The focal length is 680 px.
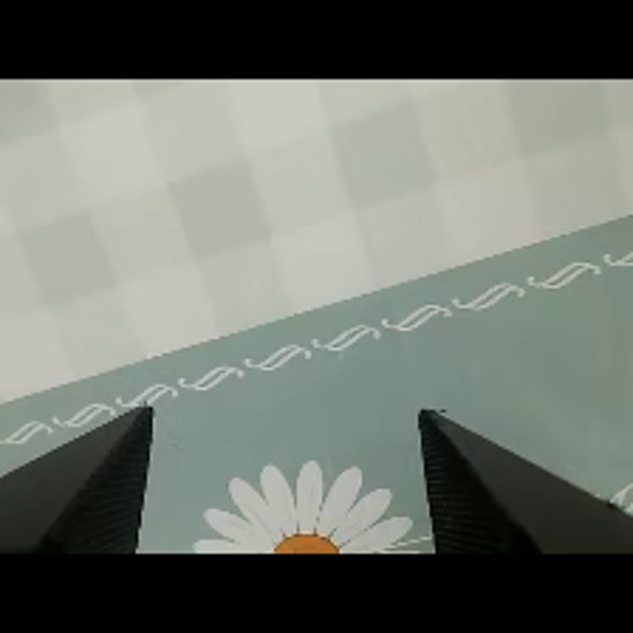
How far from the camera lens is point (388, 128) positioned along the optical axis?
1.001ft

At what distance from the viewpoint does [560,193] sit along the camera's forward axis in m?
0.31

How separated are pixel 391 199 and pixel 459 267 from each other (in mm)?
45

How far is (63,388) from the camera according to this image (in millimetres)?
345

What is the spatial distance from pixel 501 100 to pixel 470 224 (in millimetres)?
56

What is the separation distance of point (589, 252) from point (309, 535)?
0.649ft

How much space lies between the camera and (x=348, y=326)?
32.9cm

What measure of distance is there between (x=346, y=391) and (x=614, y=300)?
0.438ft

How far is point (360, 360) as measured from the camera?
333 millimetres

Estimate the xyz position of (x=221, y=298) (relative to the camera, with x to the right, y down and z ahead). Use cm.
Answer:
(-3.5, -1.4, 32.9)

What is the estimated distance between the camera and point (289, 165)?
31.2 cm

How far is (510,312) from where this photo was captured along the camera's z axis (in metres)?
0.32

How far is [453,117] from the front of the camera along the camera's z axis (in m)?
0.30

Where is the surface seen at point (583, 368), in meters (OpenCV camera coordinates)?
(0.139, 0.020, 0.327)

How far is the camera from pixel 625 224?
0.31 meters

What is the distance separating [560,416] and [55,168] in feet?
0.89

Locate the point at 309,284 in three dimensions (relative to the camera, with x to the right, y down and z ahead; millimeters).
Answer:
(7, -21, 325)

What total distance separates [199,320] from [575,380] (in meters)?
0.18
